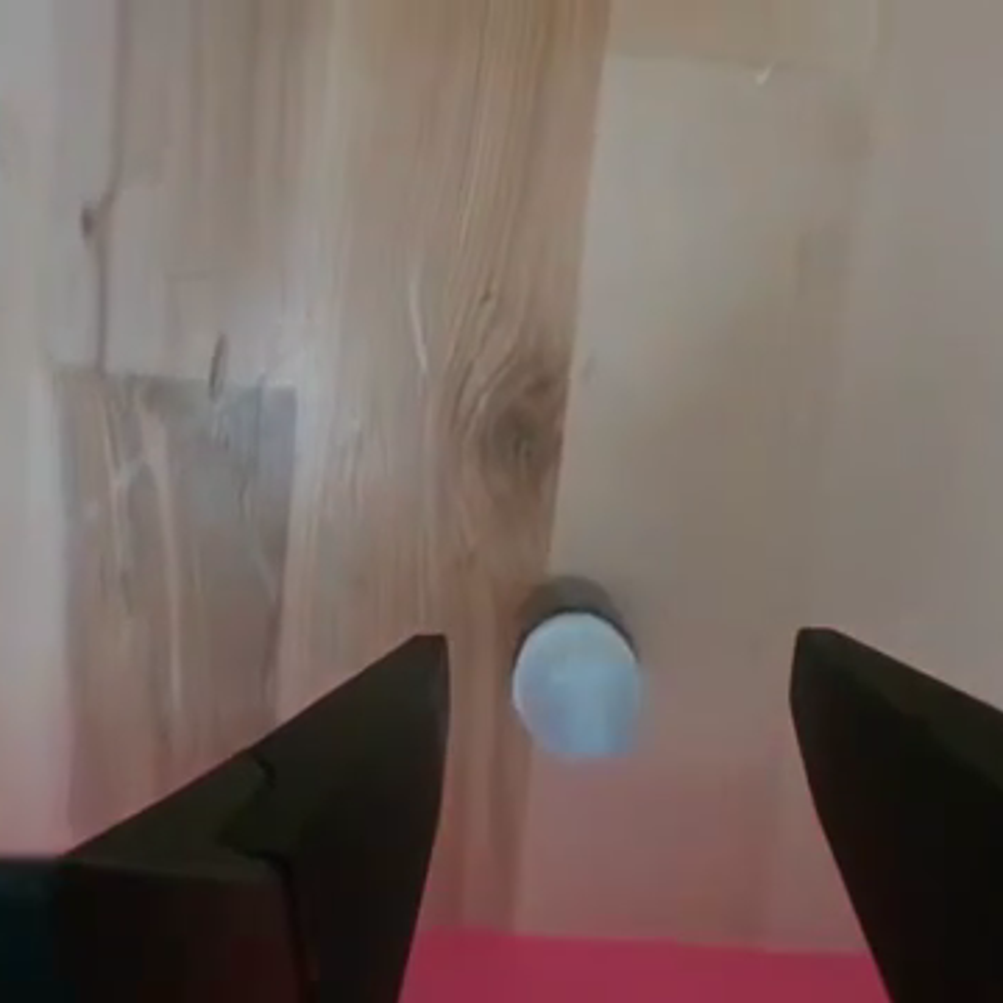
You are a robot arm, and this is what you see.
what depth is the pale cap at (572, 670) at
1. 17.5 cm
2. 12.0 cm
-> 2.
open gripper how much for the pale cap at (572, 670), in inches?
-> 0.7 in
